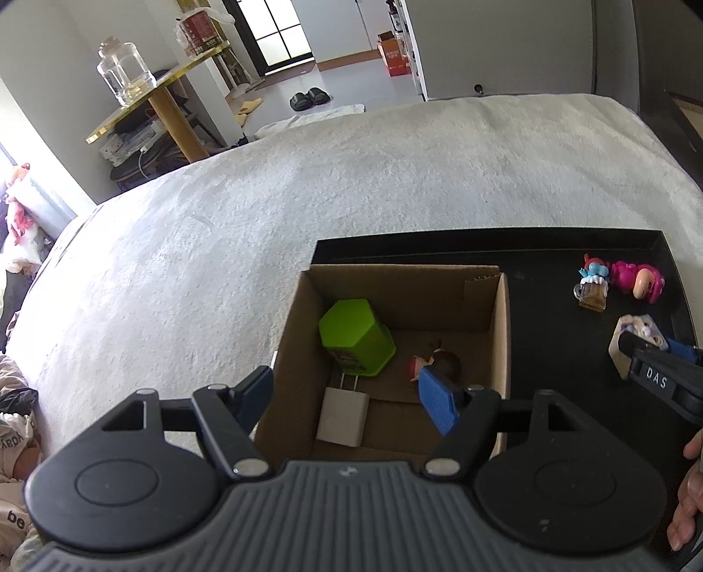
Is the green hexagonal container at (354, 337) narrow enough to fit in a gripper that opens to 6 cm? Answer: yep
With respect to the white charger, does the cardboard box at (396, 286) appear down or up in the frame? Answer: up
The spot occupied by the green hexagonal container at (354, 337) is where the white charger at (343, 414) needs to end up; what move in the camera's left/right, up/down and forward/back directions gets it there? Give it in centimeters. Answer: 0.8 cm right, 6.5 cm up, 0.7 cm back
